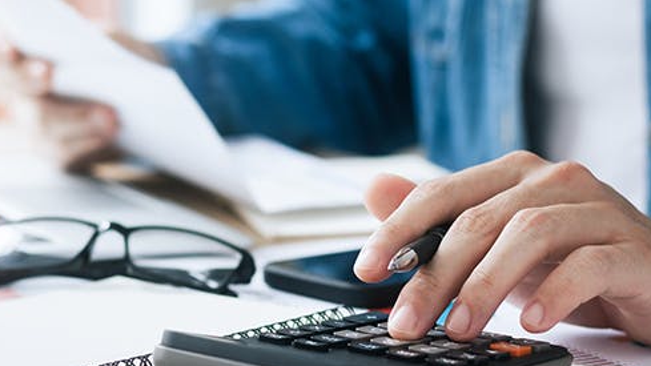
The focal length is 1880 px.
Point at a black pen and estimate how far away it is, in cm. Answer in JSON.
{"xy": [418, 250], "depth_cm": 71.4}
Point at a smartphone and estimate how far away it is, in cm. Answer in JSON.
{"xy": [333, 280], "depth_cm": 82.8}
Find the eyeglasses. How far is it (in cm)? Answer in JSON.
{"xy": [107, 254], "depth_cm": 87.4}
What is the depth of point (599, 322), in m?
0.78
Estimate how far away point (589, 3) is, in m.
1.20
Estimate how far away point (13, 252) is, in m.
0.86
